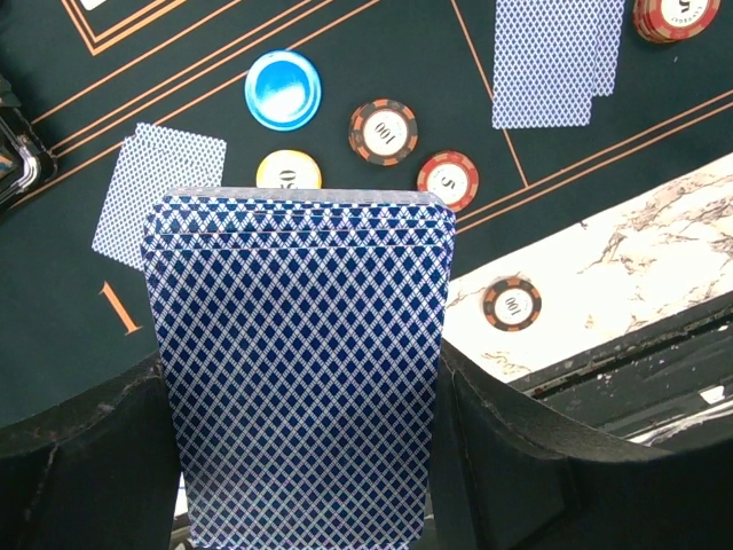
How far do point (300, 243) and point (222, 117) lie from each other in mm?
261

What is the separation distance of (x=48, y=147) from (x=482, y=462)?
36.5 cm

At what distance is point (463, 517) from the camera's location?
9.4 cm

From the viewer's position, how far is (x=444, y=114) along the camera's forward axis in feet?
1.086

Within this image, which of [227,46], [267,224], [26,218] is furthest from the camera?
[26,218]

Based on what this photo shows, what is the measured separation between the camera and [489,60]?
0.323m

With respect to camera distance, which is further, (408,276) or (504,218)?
(504,218)

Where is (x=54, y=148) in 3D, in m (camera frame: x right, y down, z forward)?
(-0.217, -0.088, 0.330)

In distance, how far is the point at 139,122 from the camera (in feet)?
1.074

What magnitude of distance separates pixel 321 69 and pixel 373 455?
269mm

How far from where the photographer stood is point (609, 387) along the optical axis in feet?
1.289

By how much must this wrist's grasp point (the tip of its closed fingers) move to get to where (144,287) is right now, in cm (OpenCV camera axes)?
(-14.9, -1.1, 21.2)

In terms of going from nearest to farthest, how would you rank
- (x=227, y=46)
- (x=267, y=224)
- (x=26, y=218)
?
(x=267, y=224) → (x=227, y=46) → (x=26, y=218)

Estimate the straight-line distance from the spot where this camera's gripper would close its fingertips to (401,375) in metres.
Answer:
0.043

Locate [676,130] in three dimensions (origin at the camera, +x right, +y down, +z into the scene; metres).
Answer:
(0.203, -0.095, 0.338)

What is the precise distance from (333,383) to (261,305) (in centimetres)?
2.5

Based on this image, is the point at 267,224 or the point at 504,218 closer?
the point at 267,224

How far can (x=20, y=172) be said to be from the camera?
0.302 m

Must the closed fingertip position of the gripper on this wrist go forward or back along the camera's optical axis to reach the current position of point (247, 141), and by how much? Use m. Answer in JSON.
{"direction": "forward", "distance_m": 0.185}

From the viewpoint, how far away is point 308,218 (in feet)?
0.331

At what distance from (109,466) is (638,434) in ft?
1.398

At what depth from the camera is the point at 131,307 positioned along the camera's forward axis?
1.194 feet

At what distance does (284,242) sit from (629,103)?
1.034 ft

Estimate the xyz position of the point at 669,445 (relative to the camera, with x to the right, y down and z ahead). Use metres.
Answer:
(0.239, 0.134, 0.403)

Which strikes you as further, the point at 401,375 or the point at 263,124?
the point at 263,124

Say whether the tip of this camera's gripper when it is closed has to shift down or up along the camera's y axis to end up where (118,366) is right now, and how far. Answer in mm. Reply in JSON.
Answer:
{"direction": "down", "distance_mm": 51}

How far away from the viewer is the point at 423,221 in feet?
0.335
